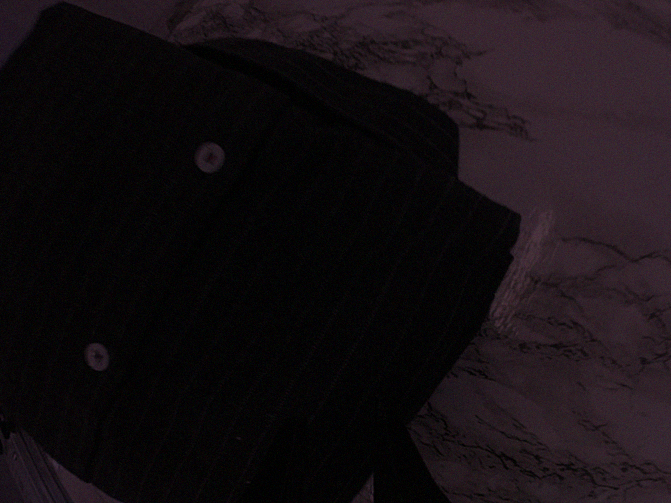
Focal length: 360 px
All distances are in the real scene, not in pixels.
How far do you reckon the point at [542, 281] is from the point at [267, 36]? 228 millimetres
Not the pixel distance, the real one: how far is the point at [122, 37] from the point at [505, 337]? 206 millimetres
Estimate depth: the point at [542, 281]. 125 millimetres
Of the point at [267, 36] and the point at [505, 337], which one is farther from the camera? The point at [267, 36]
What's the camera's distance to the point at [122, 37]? 124 millimetres
